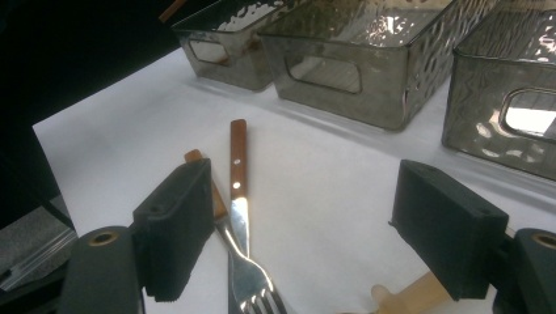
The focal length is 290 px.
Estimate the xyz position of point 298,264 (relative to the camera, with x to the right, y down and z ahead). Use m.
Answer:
(0.013, 0.069, 0.181)

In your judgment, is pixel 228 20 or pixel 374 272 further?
pixel 228 20

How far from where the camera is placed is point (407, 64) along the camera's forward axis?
200 mm

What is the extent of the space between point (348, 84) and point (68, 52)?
0.858m

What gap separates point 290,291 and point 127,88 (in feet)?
1.451

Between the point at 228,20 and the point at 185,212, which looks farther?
the point at 228,20

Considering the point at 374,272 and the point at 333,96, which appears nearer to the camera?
the point at 374,272

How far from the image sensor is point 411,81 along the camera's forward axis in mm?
215

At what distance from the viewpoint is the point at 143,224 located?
65 mm

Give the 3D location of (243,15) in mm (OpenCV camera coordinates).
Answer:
(-57, -235, 468)

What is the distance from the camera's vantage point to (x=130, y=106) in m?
0.418

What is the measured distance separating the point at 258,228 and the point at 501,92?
0.174 m

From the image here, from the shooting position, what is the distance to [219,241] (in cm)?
20.9

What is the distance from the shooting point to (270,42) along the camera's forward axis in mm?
274

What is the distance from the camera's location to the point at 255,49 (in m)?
0.321

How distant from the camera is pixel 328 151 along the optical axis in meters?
0.248

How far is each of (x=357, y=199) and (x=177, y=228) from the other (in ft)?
0.524

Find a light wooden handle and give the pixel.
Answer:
(409, 291)
